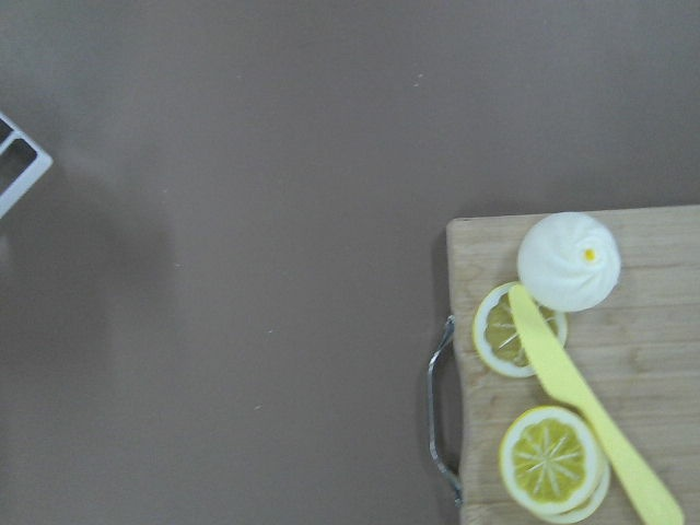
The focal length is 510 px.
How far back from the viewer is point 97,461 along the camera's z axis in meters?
0.33

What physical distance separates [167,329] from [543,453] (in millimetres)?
246

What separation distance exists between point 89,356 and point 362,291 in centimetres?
18.6

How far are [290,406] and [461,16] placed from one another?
0.30 m

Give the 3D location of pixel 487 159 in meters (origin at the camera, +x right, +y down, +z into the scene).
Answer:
(0.094, -0.074, 0.352)

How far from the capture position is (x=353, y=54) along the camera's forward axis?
362 millimetres

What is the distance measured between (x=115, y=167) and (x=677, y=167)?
1.275 ft

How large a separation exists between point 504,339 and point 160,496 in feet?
0.79

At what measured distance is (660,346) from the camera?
321mm

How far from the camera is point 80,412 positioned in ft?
1.09

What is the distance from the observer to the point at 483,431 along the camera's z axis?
0.31 meters

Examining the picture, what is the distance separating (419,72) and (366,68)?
0.122 feet

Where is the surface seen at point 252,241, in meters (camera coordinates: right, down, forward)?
(-0.067, -0.017, 0.345)

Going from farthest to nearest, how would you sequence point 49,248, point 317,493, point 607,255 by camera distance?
point 49,248
point 317,493
point 607,255

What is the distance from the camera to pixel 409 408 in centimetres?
33.0

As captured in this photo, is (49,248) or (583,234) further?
(49,248)

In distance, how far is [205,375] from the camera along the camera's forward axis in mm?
334

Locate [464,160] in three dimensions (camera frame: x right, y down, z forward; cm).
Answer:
(7.9, -7.3, 35.2)

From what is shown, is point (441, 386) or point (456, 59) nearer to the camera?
point (441, 386)

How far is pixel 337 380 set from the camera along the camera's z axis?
13.09 inches

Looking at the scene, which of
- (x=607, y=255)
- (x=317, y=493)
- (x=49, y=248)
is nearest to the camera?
(x=607, y=255)

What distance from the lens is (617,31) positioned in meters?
0.36
